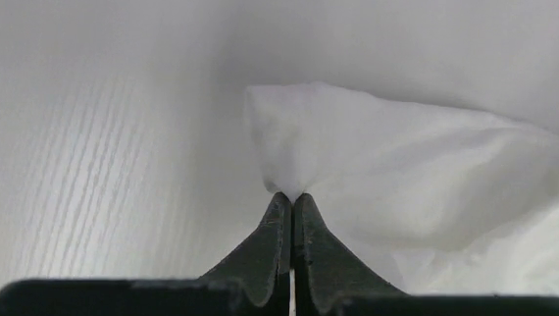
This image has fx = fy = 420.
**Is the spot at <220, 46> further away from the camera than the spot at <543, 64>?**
No

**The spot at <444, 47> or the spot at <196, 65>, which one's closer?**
The spot at <196, 65>

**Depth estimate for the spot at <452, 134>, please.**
About 26.0 cm

